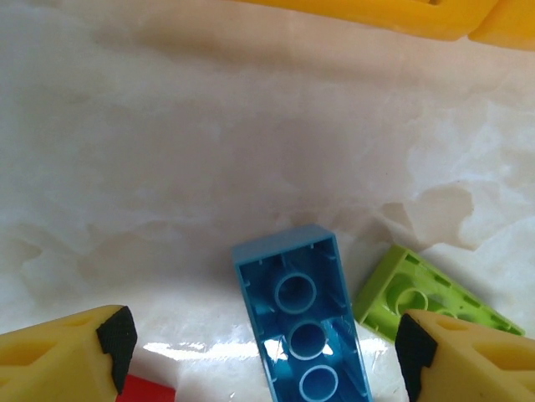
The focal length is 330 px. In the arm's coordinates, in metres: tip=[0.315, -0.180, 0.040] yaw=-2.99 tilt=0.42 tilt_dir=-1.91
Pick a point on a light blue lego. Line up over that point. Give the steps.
Light blue lego: at (288, 270)
Where the gripper would land: (256, 307)
Error right in the image: about 0.010 m
Error up in the image: about 0.013 m
Image right, in the arm's axes = (cos(yaw), sin(yaw)) = (cos(-2.99), sin(-2.99)) = (-0.989, -0.151)
Image up, in the arm's axes = (-sin(yaw), cos(yaw)) = (0.151, -0.989)
Move = error right * image right + error up * image up = 0.010 * (-0.989, -0.151) + 0.013 * (0.151, -0.989) = (-0.008, -0.014) m
Goal = tip + move = (0.315, -0.180) + (-0.008, -0.014) = (0.307, -0.194) m
Distance to move = sqrt((-0.008)^2 + (-0.014)^2) = 0.016 m
Lined up already (within 0.02 m)? 0.016 < 0.02, so yes
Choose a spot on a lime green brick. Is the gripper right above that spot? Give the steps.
Lime green brick: at (405, 282)
Where the gripper would land: (256, 307)
Error right in the image: about 0.057 m
Error up in the image: about 0.003 m
Image right, in the arm's axes = (cos(yaw), sin(yaw)) = (cos(-2.99), sin(-2.99)) = (-0.989, -0.151)
Image up, in the arm's axes = (-sin(yaw), cos(yaw)) = (0.151, -0.989)
Move = error right * image right + error up * image up = 0.057 * (-0.989, -0.151) + 0.003 * (0.151, -0.989) = (-0.056, -0.012) m
Goal = tip + move = (0.315, -0.180) + (-0.056, -0.012) = (0.259, -0.192) m
Distance to move = sqrt((-0.056)^2 + (-0.012)^2) = 0.057 m
Lined up (within 0.02 m)? 0.057 >= 0.02, so no
